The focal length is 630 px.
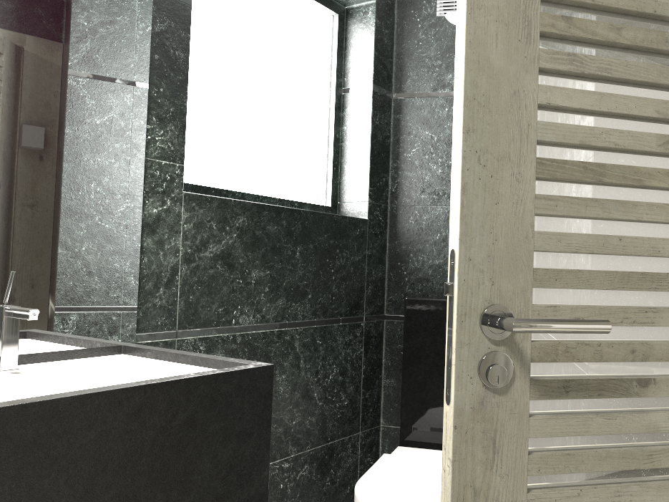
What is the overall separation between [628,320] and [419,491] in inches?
51.5

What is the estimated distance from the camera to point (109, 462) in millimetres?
1303

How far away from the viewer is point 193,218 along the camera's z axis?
7.30 feet

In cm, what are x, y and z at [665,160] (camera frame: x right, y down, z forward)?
(64, -18, 113)

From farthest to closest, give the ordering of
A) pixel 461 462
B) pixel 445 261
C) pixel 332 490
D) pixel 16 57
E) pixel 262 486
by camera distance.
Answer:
pixel 445 261 → pixel 332 490 → pixel 16 57 → pixel 262 486 → pixel 461 462

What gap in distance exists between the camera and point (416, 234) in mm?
3099

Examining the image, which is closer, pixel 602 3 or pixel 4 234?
pixel 602 3

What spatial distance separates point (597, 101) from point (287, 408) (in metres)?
1.89

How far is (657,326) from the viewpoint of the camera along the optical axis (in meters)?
1.12

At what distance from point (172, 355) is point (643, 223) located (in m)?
1.30

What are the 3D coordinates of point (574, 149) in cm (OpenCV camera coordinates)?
(44, -19, 110)

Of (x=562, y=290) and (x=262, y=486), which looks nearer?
(x=562, y=290)

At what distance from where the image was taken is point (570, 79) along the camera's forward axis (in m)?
1.11

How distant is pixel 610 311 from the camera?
109cm

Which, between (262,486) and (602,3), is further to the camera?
(262,486)

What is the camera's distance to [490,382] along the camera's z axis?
1.04 meters

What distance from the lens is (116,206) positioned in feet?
6.41

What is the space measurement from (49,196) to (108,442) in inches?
31.2

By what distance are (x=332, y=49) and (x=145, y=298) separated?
5.44 feet

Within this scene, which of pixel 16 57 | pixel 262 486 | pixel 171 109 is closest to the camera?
pixel 262 486

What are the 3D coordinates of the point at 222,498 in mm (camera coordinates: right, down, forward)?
(-260, 582, 1525)

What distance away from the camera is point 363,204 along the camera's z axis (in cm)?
304

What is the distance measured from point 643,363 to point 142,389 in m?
1.00
